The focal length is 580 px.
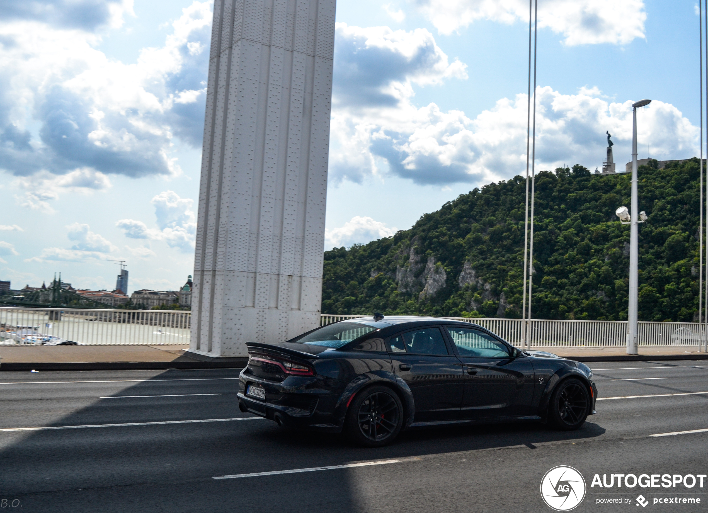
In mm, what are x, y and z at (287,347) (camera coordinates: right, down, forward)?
(-738, 1020, 6520)

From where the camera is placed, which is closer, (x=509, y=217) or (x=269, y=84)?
(x=269, y=84)

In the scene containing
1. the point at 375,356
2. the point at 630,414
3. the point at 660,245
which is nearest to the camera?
the point at 375,356

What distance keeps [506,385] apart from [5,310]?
14490 millimetres

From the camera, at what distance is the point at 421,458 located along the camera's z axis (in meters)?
6.02

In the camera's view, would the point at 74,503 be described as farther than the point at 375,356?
No

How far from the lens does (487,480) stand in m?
5.30

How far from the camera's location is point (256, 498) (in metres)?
4.58

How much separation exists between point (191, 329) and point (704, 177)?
6086 cm

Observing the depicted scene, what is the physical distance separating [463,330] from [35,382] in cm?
841

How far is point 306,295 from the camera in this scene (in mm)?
17594

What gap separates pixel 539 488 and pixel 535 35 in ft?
96.6

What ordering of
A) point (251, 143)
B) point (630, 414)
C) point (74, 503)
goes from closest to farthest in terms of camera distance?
1. point (74, 503)
2. point (630, 414)
3. point (251, 143)

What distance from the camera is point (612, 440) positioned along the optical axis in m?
7.21

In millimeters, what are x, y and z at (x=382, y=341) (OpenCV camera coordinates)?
(325, 970, 6645)

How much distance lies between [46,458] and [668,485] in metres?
5.83

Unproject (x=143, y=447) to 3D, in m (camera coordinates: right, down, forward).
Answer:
(-2.22, 2.01, 6.16)

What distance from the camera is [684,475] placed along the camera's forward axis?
566cm

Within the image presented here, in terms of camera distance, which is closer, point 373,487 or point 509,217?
point 373,487

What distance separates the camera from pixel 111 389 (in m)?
10.5

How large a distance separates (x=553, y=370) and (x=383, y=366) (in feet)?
8.51

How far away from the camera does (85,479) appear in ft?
16.2

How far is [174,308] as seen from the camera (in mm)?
32125
